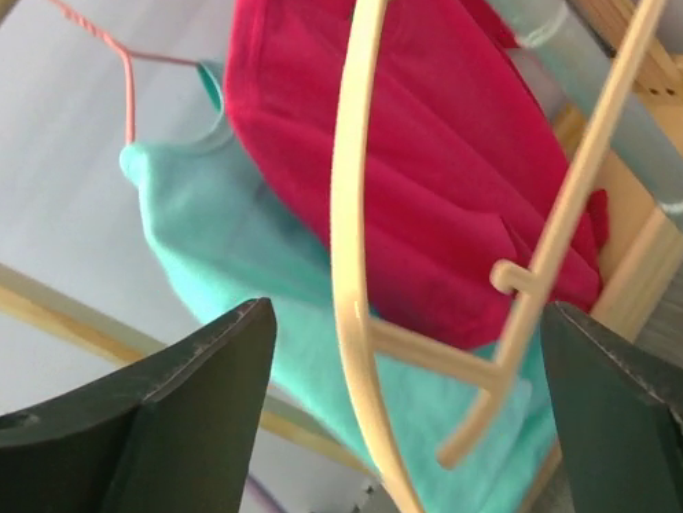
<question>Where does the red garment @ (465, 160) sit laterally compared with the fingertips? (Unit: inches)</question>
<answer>In the left-right direction, the red garment @ (465, 160) is displaced from the claw by 1.7 inches to the right.</answer>
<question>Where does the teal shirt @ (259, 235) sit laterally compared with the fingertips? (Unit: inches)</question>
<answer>In the left-right direction, the teal shirt @ (259, 235) is displaced from the claw by 3.4 inches to the left.</answer>
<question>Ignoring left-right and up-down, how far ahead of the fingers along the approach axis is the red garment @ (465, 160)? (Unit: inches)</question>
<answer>Counting only the direction the gripper points, the red garment @ (465, 160) is ahead of the jaw tips by 10.5 inches.</answer>
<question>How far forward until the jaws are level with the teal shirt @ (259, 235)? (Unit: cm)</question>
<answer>In the pointing direction, the distance still to close between the jaws and the teal shirt @ (259, 235) is 13.8 centimeters.</answer>
